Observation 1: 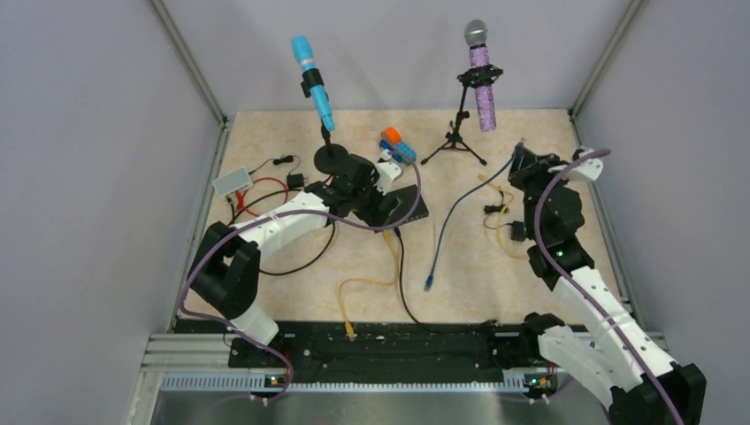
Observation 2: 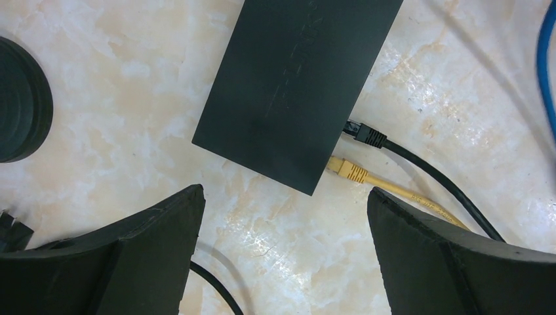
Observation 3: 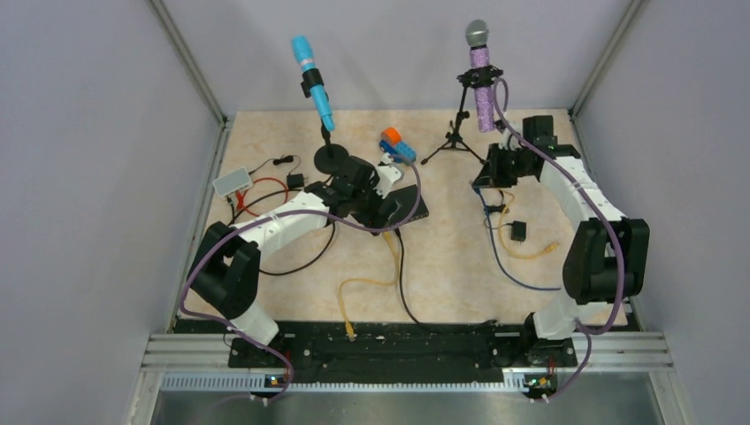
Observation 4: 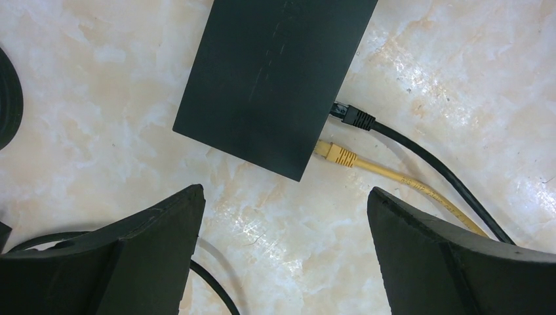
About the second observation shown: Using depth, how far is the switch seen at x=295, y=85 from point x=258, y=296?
18.8 cm
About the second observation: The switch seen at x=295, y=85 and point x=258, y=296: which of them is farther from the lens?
point x=258, y=296
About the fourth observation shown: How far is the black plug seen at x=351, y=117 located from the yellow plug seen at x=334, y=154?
3.0 cm
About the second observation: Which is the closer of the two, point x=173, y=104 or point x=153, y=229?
point x=153, y=229
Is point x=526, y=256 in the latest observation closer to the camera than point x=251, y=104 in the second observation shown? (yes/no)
yes
